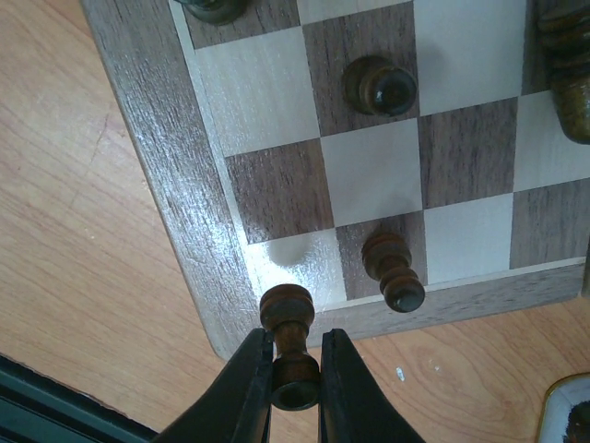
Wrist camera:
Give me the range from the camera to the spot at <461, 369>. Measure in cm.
18.6 cm
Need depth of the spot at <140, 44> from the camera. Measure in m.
0.096 m
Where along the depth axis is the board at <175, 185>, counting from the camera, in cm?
11.3 cm
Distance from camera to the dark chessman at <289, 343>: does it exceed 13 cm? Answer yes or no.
no
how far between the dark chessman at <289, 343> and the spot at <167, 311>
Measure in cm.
9.0 cm
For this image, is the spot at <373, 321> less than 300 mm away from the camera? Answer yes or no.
yes
